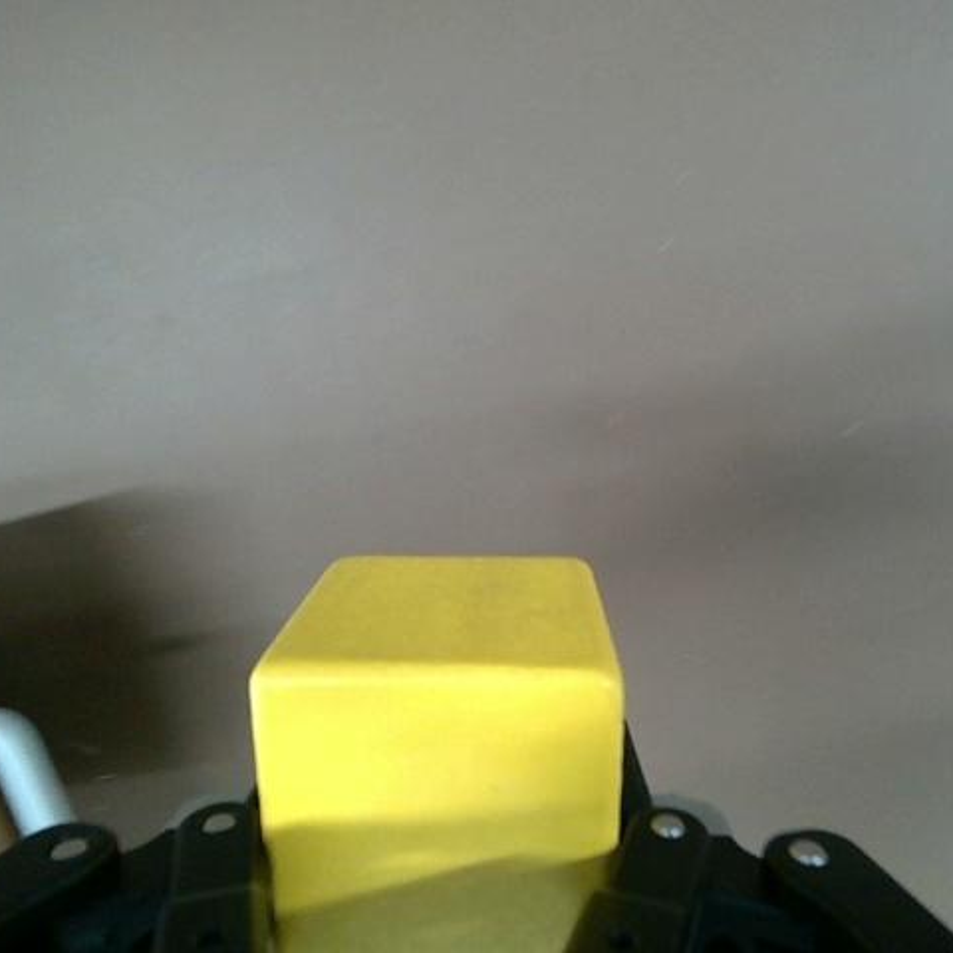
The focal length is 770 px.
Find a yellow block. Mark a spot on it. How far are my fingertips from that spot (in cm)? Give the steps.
Where the fingertips would meet: pixel (468, 759), depth: about 16.4 cm
Yellow block: pixel (437, 699), depth: about 10.2 cm
Forward = object depth - fingertip depth = 10.2 - 16.4 = -6.2 cm
Right of the fingertips: about 0.0 cm
Down from the fingertips: about -3.0 cm
Straight-line distance = sqrt(forward^2 + right^2 + down^2) = sqrt((-6.2)^2 + 0.0^2 + (-3.0)^2) = 6.9 cm
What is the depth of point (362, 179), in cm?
39.7
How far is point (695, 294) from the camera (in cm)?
40.7
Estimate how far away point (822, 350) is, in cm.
41.3
